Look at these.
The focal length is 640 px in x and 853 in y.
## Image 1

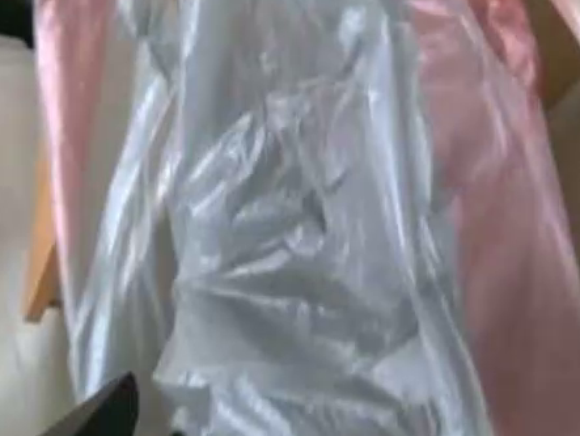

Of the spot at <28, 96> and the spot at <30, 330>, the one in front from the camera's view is the spot at <30, 330>.
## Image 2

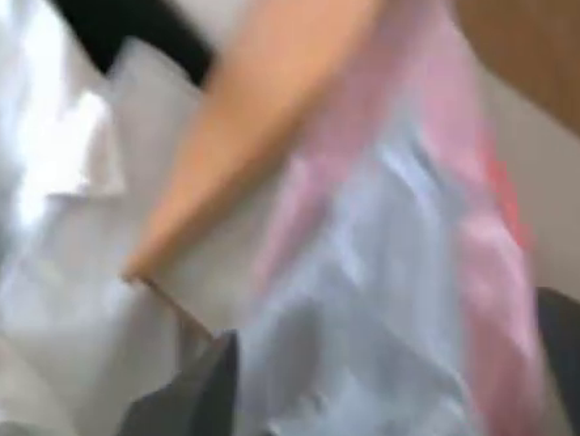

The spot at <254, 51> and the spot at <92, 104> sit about nine inches from each other.
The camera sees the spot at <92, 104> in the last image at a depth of thirty inches.
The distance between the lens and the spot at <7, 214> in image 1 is twenty-five inches.
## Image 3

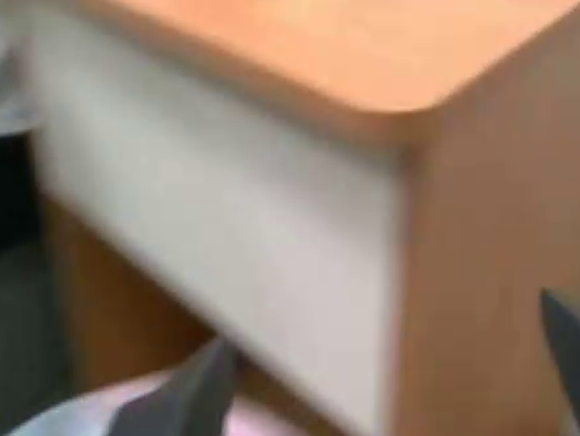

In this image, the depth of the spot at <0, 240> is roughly twenty-five inches.
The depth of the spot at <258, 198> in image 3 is fourteen inches.
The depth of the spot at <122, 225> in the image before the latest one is twenty-nine inches.
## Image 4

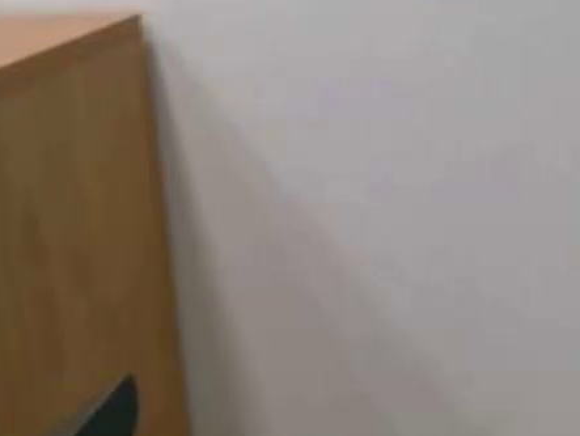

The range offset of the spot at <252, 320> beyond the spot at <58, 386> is seven inches.
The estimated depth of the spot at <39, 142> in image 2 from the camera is thirty inches.
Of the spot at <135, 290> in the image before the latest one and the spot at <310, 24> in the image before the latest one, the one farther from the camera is the spot at <135, 290> in the image before the latest one.
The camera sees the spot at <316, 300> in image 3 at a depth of fourteen inches.
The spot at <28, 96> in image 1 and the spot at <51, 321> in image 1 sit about eight inches from each other.
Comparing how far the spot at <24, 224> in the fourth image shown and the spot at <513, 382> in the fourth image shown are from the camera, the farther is the spot at <513, 382> in the fourth image shown.
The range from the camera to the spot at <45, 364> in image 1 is twenty-four inches.
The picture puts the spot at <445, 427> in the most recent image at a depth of twenty-six inches.
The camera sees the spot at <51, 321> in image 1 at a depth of twenty-four inches.
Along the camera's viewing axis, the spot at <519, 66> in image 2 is seventeen inches out.
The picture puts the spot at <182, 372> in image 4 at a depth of twenty-eight inches.
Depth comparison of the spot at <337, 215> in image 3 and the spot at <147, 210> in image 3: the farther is the spot at <147, 210> in image 3.
